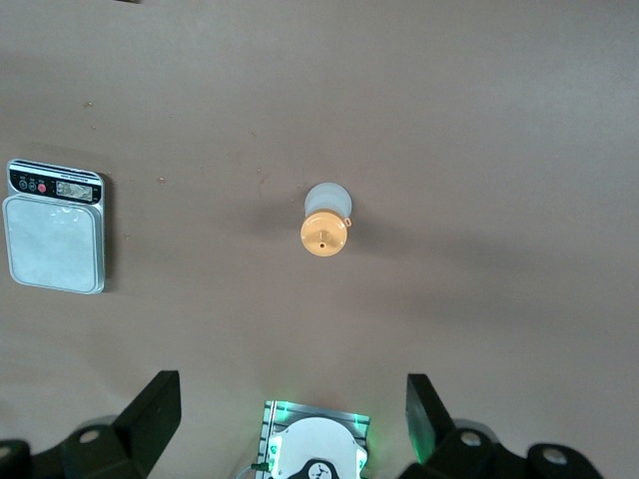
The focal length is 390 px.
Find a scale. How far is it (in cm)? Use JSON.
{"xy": [54, 205], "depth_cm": 57.8}
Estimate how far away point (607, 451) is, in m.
0.706
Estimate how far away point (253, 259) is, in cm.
62.5
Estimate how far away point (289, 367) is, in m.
0.686
